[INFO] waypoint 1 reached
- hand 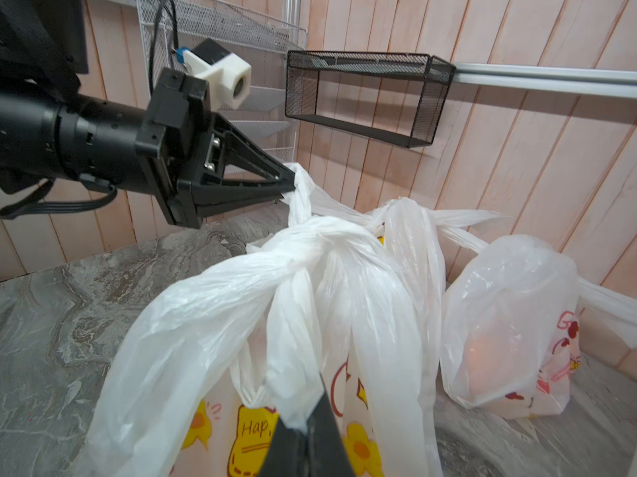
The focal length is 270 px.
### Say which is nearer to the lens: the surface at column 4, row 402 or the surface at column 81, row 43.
the surface at column 81, row 43

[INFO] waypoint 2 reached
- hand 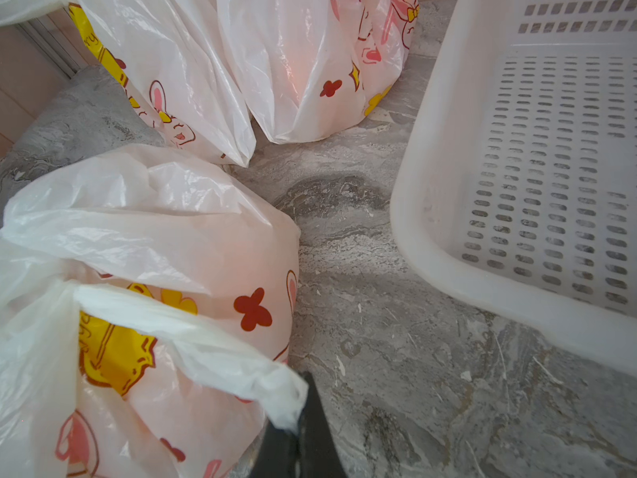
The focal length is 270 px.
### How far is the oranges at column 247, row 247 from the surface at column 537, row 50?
35.6 cm

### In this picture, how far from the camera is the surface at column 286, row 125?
23.9 cm

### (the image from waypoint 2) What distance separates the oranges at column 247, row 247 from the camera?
16.3 cm

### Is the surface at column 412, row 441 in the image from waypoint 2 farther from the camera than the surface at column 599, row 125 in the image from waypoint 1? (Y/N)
N

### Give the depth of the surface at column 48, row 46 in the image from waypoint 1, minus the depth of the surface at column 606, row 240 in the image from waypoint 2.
-6.0 cm

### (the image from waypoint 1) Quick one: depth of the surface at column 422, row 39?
55.1 cm

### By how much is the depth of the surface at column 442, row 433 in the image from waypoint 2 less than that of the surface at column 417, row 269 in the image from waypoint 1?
16.8 cm

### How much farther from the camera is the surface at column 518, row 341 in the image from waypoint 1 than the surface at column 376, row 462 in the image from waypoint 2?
14.4 cm

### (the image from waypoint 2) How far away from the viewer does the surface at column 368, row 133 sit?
29.6 cm

